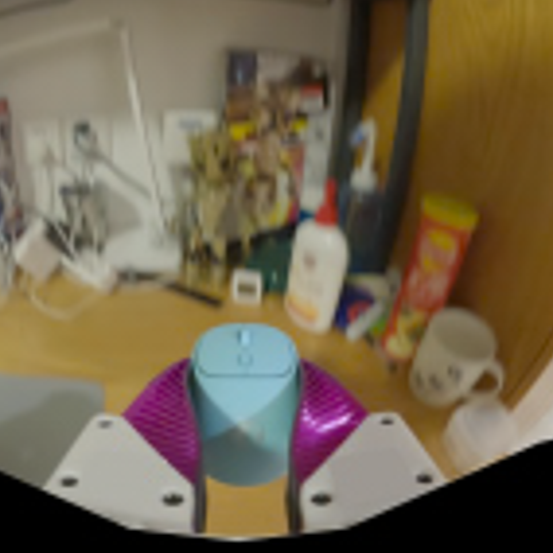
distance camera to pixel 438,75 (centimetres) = 37.5
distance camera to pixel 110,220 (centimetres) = 60.2
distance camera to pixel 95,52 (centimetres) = 42.8
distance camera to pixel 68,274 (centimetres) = 50.8
